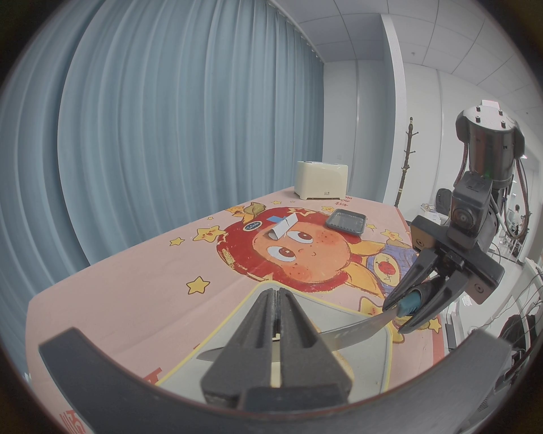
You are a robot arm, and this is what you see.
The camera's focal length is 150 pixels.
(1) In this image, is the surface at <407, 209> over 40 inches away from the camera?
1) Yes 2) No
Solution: 1
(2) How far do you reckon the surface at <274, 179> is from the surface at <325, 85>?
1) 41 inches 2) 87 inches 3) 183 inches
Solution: 2
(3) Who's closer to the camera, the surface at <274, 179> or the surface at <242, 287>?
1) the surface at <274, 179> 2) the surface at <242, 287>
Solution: 2
